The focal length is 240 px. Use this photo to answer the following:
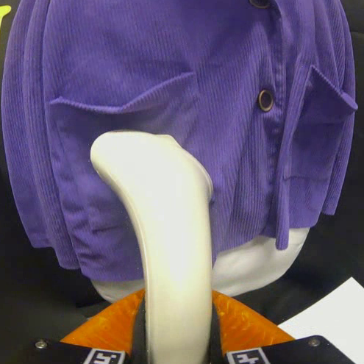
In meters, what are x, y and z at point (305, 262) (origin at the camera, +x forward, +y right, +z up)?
(0.828, 0.498, -0.364)

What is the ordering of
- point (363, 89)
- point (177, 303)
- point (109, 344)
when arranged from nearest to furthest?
point (109, 344) → point (177, 303) → point (363, 89)

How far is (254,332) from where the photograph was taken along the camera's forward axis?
8.1 cm

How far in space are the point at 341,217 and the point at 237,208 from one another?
62.3cm

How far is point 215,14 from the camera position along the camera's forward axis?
0.166 metres

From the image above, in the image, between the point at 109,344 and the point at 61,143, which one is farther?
the point at 61,143

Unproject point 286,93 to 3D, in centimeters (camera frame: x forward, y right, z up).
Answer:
(20.5, 10.2, 9.9)

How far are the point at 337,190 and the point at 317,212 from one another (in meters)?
0.054

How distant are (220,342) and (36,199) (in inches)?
9.74

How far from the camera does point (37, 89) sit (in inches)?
6.54

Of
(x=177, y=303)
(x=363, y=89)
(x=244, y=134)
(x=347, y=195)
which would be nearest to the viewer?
(x=177, y=303)

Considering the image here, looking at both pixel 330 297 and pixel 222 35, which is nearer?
pixel 222 35

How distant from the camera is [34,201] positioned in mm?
238

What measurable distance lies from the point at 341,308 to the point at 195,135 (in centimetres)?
70.7

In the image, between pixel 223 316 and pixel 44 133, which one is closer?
pixel 223 316

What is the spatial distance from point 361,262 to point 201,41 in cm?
84.6

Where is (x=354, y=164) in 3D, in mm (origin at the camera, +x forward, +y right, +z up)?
(589, 519, 65)

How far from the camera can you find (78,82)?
167 millimetres

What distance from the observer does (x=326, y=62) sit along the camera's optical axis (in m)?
0.210

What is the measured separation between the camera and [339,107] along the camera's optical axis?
211mm

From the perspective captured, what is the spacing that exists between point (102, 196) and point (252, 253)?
0.222 meters

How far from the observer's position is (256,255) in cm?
31.9

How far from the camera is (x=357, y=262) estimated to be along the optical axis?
2.008ft
